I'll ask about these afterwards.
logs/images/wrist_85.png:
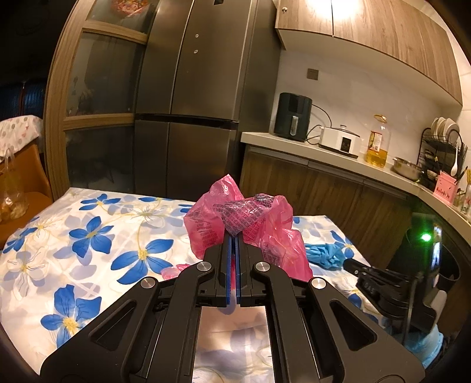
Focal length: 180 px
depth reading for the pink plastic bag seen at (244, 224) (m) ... 0.11
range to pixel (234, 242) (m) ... 0.11
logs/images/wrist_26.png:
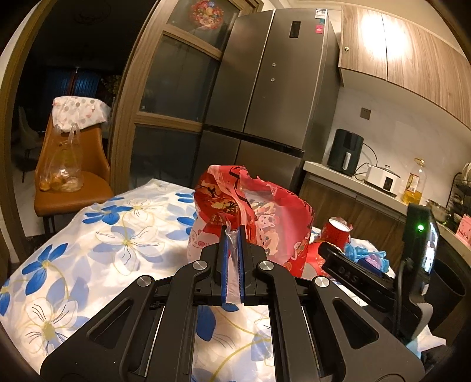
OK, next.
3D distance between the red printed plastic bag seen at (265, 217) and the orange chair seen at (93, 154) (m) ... 1.10
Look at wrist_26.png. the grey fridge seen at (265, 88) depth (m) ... 0.87
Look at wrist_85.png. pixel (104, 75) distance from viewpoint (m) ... 0.71
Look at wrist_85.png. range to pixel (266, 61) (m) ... 0.85
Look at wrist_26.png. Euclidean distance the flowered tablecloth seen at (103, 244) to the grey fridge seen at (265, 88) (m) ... 0.99
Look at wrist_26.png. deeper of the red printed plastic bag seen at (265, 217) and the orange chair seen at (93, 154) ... orange chair
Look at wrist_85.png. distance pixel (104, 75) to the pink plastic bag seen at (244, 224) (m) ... 1.21
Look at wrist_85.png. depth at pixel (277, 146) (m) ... 0.79
